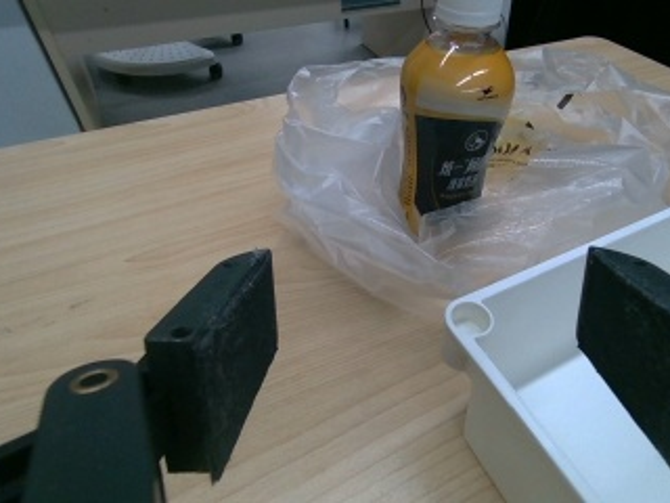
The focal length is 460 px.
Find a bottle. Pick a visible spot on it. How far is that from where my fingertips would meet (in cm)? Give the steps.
Where the fingertips would meet: at (420, 281), depth: about 11.4 cm
Bottle: at (455, 116), depth: about 22.1 cm
Forward = object depth - fingertip depth = 22.1 - 11.4 = 10.7 cm
Right of the fingertips: about 2.6 cm
Down from the fingertips: about -7.3 cm
Total distance = sqrt(forward^2 + right^2 + down^2) = sqrt(10.7^2 + 2.6^2 + (-7.3)^2) = 13.2 cm
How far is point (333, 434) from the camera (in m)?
0.22
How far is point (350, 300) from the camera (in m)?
0.28
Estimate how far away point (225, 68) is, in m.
1.86
